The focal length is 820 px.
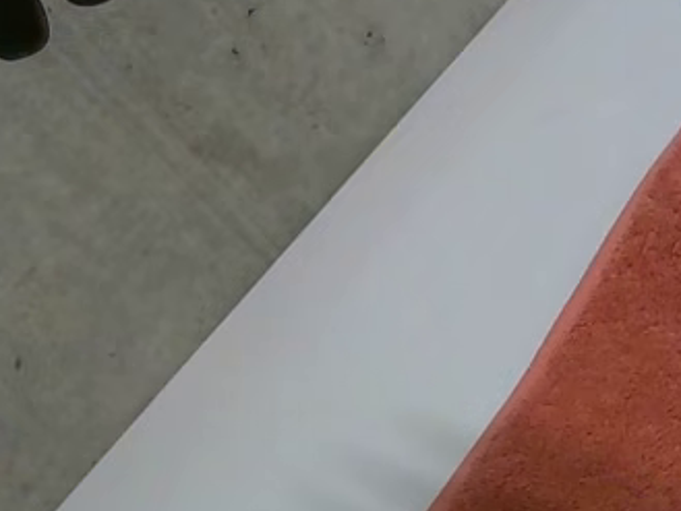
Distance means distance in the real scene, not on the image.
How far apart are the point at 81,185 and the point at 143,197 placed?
50mm

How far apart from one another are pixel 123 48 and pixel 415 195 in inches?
10.64

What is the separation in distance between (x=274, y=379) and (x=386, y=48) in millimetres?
372

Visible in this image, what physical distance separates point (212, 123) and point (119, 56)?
0.305 ft

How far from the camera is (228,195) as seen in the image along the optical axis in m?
0.699

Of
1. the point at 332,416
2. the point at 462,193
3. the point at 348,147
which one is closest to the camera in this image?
the point at 332,416

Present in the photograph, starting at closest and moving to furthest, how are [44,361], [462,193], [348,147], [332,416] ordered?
[332,416] → [462,193] → [44,361] → [348,147]

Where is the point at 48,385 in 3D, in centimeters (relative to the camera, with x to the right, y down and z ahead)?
(-22.8, 10.2, 63.5)

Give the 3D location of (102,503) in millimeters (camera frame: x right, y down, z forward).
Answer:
(-171, 178, 582)

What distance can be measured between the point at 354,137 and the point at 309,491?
41.4cm

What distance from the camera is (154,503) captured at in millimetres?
524

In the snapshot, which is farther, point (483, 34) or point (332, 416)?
point (483, 34)

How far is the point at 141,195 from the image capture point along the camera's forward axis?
26.17 inches

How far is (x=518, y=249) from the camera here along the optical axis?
430 mm

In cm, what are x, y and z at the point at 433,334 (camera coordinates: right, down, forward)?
(4.9, 4.2, 43.2)

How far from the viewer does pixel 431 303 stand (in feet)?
1.501

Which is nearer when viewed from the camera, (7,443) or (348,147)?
(7,443)

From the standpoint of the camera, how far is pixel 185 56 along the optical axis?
67.9cm

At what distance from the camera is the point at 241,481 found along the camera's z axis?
464 millimetres

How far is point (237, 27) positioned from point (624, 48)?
0.331 m

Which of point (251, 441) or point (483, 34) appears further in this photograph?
point (483, 34)

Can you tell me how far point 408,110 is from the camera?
778 mm

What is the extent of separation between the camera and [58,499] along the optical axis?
63.9cm
